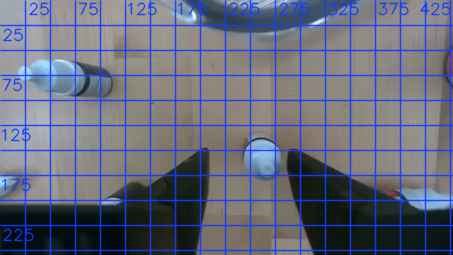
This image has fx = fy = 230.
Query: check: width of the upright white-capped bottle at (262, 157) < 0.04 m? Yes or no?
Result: yes
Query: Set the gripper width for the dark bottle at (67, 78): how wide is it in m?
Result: Close to 0.017 m.
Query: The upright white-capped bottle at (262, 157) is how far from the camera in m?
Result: About 0.101 m from the camera.
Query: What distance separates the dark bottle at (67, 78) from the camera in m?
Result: Its depth is about 0.108 m.
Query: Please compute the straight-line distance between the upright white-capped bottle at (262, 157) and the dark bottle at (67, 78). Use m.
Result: Roughly 0.100 m.
